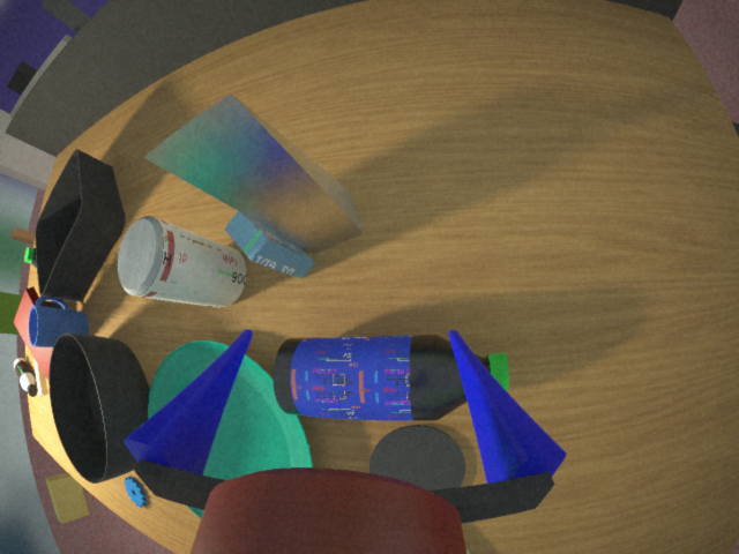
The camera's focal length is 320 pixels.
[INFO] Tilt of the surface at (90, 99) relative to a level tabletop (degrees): 90
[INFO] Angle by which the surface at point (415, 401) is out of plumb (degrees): 70
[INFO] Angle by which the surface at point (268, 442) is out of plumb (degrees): 90
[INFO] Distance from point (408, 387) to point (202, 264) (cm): 19.2
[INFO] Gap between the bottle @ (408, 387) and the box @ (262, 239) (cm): 5.5
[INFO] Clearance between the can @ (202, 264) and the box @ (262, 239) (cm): 3.7
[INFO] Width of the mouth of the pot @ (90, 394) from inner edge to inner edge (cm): 20.5
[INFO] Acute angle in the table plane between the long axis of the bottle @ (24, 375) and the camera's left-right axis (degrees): 18
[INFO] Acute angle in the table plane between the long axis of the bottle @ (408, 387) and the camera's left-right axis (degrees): 2
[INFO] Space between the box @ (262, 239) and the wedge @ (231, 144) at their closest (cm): 0.6
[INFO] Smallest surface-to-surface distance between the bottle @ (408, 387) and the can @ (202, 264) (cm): 8.6
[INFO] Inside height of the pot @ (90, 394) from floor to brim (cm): 7.9
